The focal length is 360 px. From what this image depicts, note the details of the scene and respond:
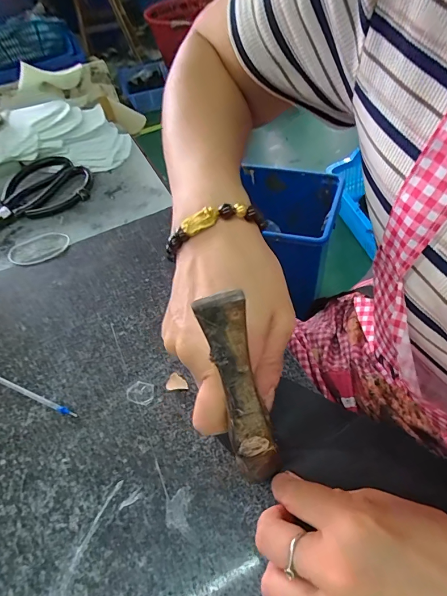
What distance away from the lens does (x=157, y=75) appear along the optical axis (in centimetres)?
223.4

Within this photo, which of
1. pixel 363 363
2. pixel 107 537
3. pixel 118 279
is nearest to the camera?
pixel 107 537

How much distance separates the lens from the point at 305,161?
1.647m

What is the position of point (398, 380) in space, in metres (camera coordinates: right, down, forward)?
(0.132, 0.063, 0.249)

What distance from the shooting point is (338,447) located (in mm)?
233

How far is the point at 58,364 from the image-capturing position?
320 millimetres

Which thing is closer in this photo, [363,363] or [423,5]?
[423,5]

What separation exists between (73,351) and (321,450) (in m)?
0.227

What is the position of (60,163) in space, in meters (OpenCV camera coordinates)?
(-0.207, -0.169, 0.522)

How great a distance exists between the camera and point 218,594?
192mm

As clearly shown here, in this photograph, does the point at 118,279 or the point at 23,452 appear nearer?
the point at 23,452

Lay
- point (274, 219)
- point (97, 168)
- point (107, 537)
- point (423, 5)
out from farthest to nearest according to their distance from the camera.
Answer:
1. point (274, 219)
2. point (97, 168)
3. point (107, 537)
4. point (423, 5)

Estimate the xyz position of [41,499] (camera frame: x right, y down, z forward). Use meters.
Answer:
(-0.124, 0.141, 0.246)

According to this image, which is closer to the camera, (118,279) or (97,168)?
(118,279)

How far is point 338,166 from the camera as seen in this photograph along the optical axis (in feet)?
4.645

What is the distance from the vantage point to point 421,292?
0.205 metres

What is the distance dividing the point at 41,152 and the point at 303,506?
0.526m

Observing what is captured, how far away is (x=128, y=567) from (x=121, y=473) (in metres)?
0.059

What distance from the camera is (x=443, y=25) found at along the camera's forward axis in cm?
16.9

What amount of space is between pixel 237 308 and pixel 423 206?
0.387 feet

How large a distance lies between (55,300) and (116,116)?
349 mm

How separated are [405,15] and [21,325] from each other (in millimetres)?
362

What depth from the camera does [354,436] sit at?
23.7cm
